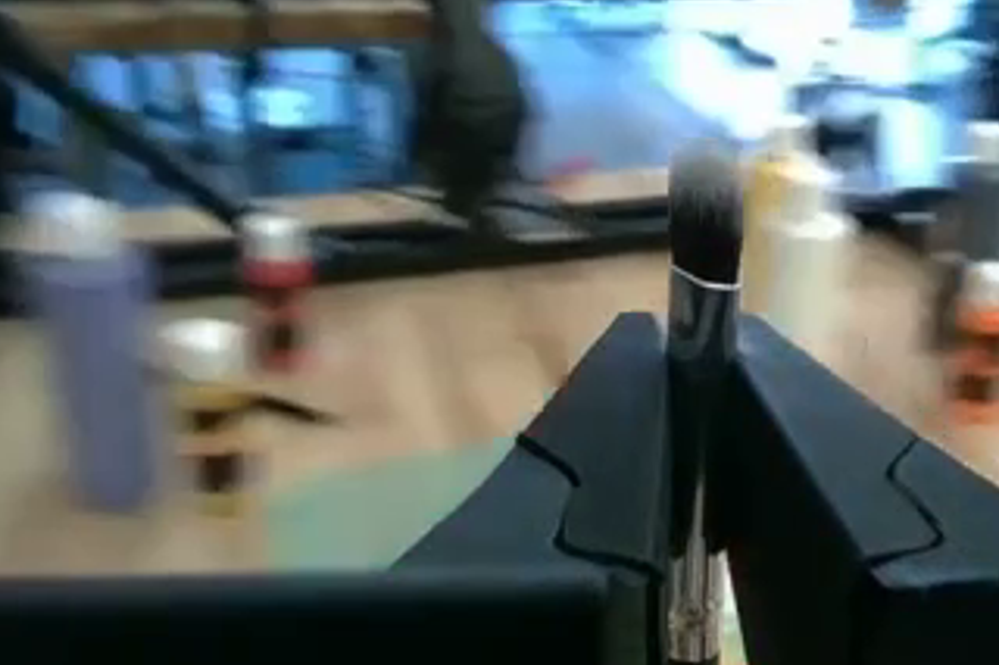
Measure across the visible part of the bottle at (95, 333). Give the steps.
Physical size ≈ 16.8 cm
Edges: (68, 194), (131, 509)
Apparent size = √((131 − 68)² + (509 − 194)²) = 321 px
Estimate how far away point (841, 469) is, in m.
0.071
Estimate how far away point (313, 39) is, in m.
1.701
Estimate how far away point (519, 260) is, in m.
0.823
